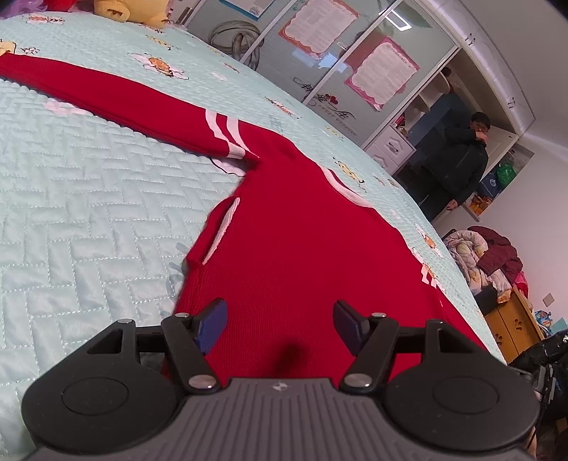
**Question:** Could you estimate how far the surface at 200,243 is from the camera in centimeters? Answer in JSON.
**Answer:** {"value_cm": 18}

**Question:** From this vantage point, how far off is the surface at 129,145 in centimeters? Answer in JSON.
**Answer:** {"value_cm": 21}

**Question:** From the camera, how far is the surface at 480,134 in centimeters? Answer in JSON.
**Answer:** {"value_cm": 156}

**Question:** Compared with the surface at 352,138, is the surface at 99,277 farther from the camera? Answer in JSON.
**Answer:** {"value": false}

**Question:** What depth would a depth sensor at the camera report for the surface at 269,77 in centimeters? Answer in JSON.
**Answer:** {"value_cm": 202}

**Question:** Checking: how far is the surface at 200,243 from the surface at 343,223 in centimeters? Answer in JSON.
**Answer:** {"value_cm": 25}

